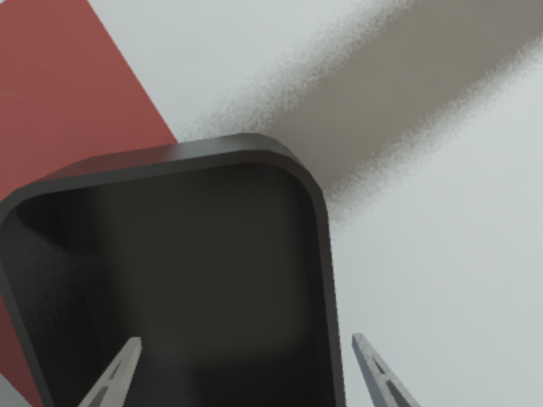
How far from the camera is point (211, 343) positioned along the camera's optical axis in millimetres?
292

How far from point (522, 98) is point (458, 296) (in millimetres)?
142

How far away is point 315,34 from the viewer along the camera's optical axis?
0.246m

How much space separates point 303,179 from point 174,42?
0.400 feet

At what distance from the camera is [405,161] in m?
0.272

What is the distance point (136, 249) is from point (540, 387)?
33.9cm

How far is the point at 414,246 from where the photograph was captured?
29.0 centimetres

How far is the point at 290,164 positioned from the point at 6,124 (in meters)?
0.184

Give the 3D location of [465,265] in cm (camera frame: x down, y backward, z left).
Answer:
(4.5, -29.7, -14.0)

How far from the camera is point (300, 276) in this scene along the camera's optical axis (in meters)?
0.283

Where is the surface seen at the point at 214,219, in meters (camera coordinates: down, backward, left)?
(0.011, -0.266, 0.038)

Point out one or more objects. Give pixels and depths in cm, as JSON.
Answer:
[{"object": "bin", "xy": [186, 304], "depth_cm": 28.2}]

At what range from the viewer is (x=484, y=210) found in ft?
0.940

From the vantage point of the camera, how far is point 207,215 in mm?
265

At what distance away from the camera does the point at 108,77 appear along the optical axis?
239mm
